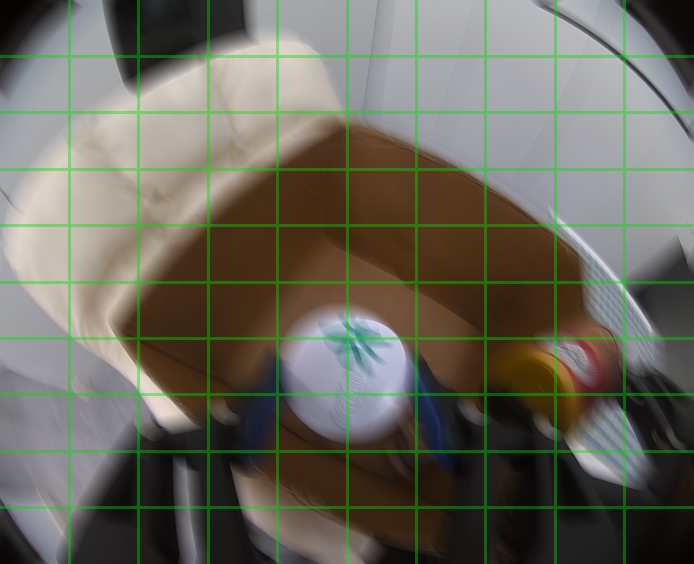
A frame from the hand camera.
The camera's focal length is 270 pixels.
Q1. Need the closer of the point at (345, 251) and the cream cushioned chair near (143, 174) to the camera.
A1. cream cushioned chair near (143, 174)

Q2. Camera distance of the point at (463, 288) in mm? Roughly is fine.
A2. 335

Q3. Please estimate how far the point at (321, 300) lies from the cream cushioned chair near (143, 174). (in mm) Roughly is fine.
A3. 291

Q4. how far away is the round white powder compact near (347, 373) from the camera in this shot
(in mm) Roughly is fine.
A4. 107

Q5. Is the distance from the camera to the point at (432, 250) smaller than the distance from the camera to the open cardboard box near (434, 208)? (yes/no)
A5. No.

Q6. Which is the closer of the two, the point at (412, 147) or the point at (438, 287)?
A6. point at (412, 147)

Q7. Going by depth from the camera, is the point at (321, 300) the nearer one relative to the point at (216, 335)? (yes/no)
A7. No.

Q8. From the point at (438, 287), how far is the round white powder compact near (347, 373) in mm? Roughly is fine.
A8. 291

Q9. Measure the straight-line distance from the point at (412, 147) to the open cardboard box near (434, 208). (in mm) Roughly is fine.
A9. 72

